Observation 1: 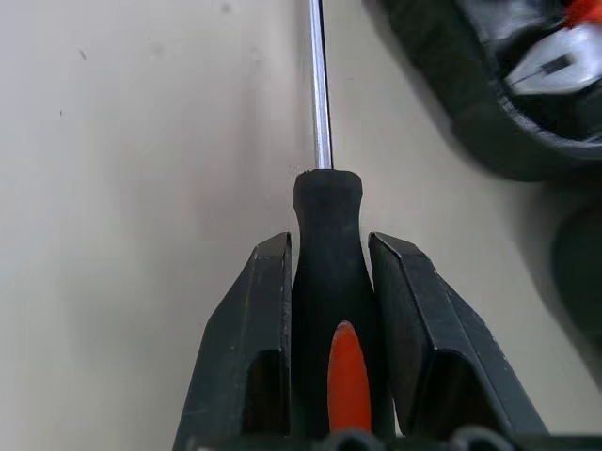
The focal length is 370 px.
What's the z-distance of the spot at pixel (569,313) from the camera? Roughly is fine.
approx. 11 cm

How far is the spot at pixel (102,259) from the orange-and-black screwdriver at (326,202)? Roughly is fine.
approx. 6 cm

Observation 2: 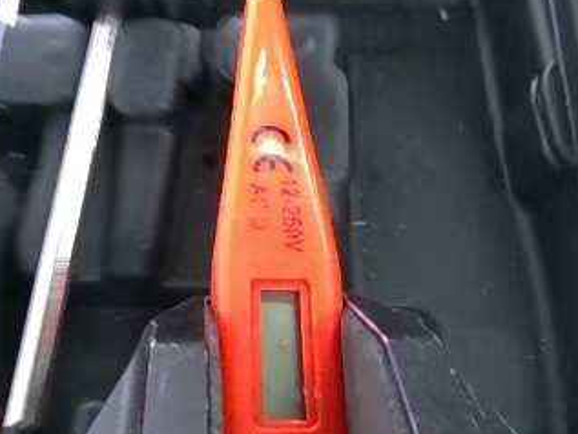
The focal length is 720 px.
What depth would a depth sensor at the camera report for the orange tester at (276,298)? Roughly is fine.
approx. 9 cm

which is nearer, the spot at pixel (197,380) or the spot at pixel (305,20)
the spot at pixel (197,380)

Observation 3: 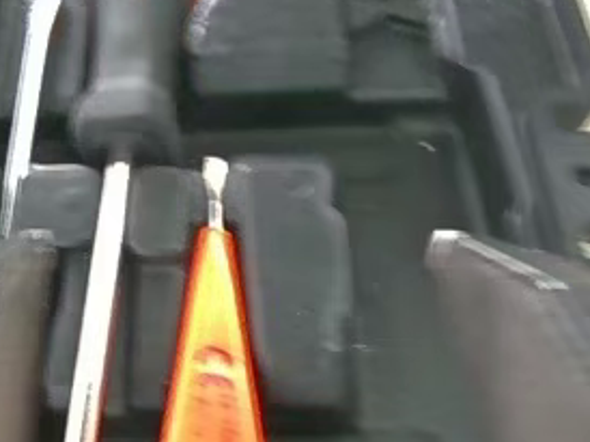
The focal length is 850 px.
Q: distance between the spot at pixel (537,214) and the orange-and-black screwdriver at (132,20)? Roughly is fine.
approx. 9 cm

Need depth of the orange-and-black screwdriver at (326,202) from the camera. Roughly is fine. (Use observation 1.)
approx. 9 cm

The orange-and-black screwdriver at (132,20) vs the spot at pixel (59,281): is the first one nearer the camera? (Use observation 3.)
no

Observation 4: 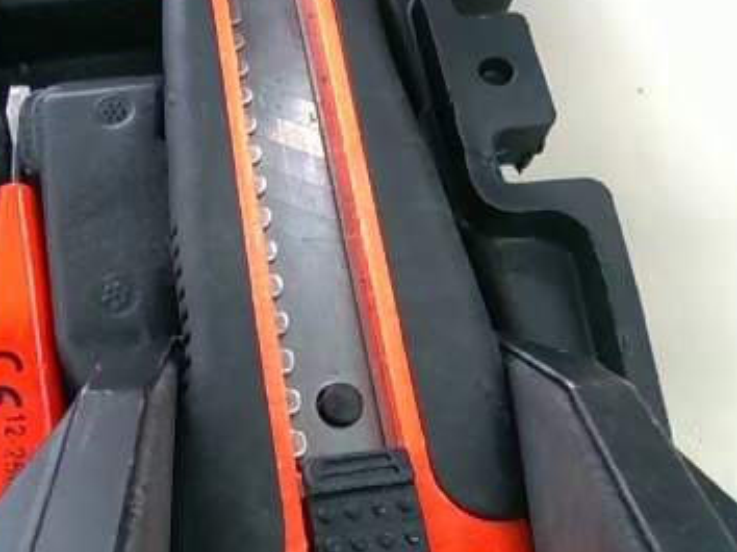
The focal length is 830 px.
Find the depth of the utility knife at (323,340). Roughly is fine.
approx. 10 cm

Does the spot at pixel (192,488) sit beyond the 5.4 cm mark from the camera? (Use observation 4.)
yes

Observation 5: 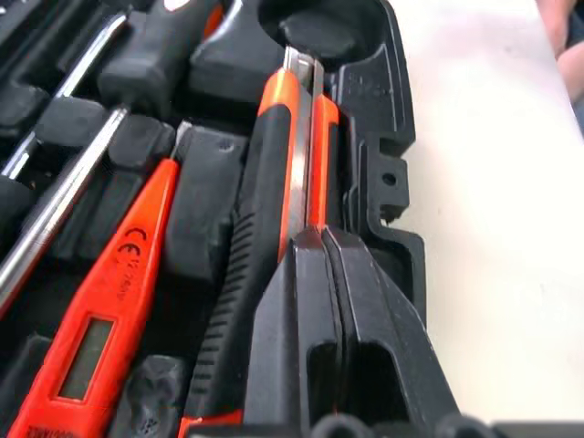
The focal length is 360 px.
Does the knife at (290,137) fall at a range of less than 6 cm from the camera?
no

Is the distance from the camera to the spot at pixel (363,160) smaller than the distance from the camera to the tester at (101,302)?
no

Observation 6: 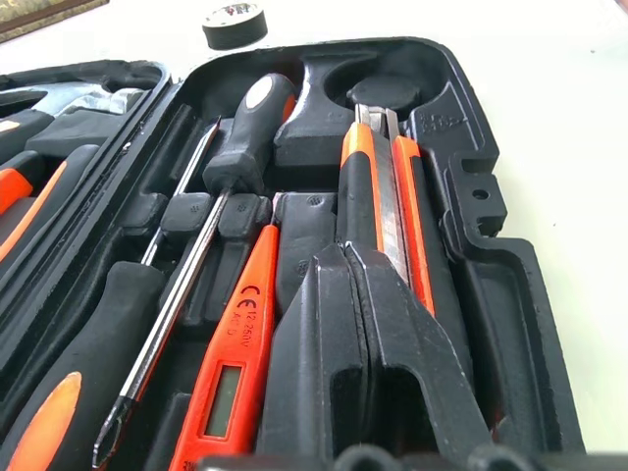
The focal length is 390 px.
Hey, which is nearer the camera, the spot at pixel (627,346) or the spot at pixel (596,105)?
the spot at pixel (627,346)

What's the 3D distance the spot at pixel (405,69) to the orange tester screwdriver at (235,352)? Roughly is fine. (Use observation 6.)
approx. 16 cm

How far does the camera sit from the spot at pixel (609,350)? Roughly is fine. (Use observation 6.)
approx. 10 cm

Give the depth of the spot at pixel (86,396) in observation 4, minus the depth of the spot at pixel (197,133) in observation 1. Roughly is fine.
-2 cm

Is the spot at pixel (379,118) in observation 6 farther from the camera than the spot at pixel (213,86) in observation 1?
yes

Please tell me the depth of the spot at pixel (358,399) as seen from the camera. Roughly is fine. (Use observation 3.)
approx. 16 cm

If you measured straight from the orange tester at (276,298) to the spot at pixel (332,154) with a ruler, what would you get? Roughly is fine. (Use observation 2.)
approx. 4 cm

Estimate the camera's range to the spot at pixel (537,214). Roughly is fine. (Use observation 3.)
approx. 16 cm

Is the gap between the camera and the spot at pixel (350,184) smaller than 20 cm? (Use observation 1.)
yes

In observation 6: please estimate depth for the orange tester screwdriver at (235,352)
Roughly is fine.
approx. 10 cm

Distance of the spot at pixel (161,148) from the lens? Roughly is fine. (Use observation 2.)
approx. 13 cm

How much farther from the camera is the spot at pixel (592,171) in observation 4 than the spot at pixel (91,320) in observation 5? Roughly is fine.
5 cm

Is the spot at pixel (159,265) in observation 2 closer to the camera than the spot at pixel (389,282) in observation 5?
no

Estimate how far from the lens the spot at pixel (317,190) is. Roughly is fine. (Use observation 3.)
approx. 17 cm

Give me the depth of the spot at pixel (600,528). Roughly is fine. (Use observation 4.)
approx. 7 cm

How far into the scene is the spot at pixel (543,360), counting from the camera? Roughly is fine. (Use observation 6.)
approx. 9 cm

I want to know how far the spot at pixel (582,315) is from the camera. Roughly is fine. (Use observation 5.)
approx. 13 cm

